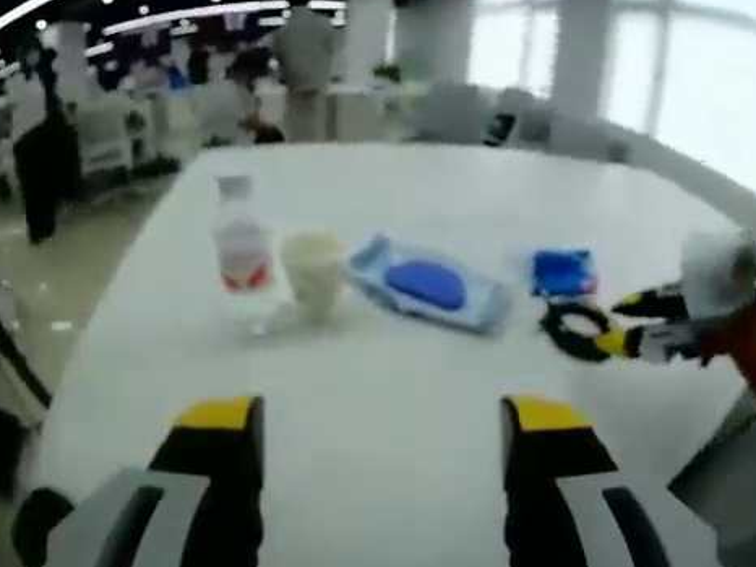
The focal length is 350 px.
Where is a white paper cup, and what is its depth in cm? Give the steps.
Location: (310, 254)
Edge pixels: (306, 232), (327, 316)
Span in the image = sqrt((327 - 306)^2 + (316 - 232)^2) = 87 px
Actual span: about 9.4 cm
Distance from the camera = focal length * actual span / span in the image = 350 * 9.4 / 87 = 37.8 cm
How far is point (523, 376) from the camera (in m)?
0.324
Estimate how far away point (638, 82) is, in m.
1.890
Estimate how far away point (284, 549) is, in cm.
16.8
